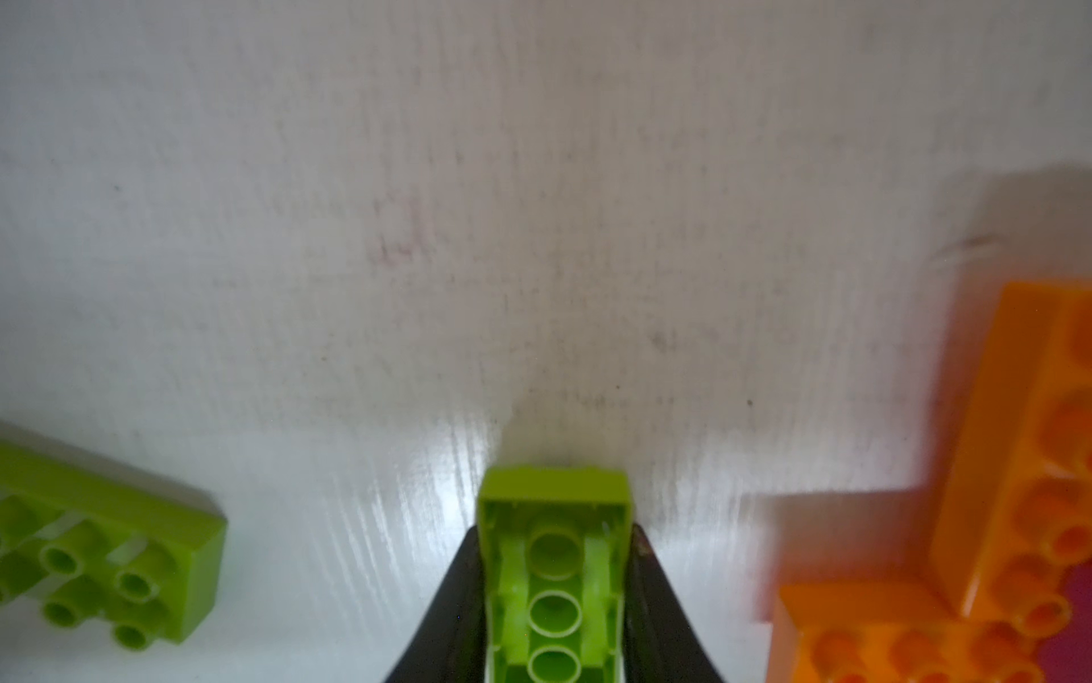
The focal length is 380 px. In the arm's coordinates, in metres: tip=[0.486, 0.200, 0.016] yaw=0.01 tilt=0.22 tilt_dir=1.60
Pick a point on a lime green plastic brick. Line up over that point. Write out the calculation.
Lime green plastic brick: pixel (553, 592)
Spot straight below the gripper: (558, 552)
Offset right in the picture ≈ -0.001 m
Offset up in the picture ≈ 0.002 m
Picture right, in the arm's axes = (cos(yaw), sin(yaw)) = (cos(0.01), sin(0.01)) = (1.000, 0.010)
Picture up, in the arm's axes = (-sin(yaw), cos(yaw)) = (-0.010, 1.000)
Move = offset right × picture right + offset up × picture up = -0.001 × (1.000, 0.010) + 0.002 × (-0.010, 1.000) = (-0.001, 0.002) m
New position = tip + move = (0.486, 0.200) + (-0.001, 0.002) = (0.485, 0.202) m
Length of the move = √((-0.001)² + 0.002²) = 0.002 m
Lined up to begin with (within 0.02 m)? 0.002 < 0.02, so yes
